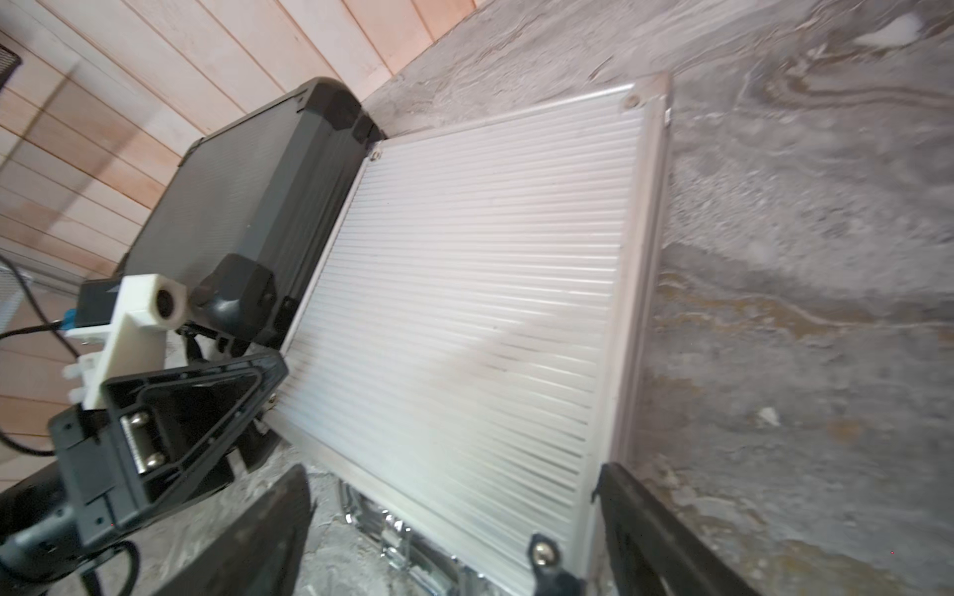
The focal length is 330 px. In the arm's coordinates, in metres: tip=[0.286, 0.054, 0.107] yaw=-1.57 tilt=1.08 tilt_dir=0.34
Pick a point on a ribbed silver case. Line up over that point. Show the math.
Ribbed silver case: at (462, 348)
Spot straight below the gripper: (513, 488)
Offset right in the image ≈ -0.022 m
Offset up in the image ≈ 0.054 m
Image right, in the arm's axes = (cos(yaw), sin(yaw)) = (cos(-1.57), sin(-1.57)) = (0.001, -1.000)
Image up, in the arm's axes = (-sin(yaw), cos(yaw)) = (1.000, 0.001)
Move = offset right · image right + offset up · image up = -0.022 · (0.001, -1.000) + 0.054 · (1.000, 0.001) = (0.054, 0.022) m
Target = tip + move = (0.286, 0.054) + (0.054, 0.022) = (0.340, 0.076) m
Length of the move = √(0.054² + 0.022²) = 0.058 m
Lined up already (within 0.02 m)? 0.058 ≥ 0.02, so no
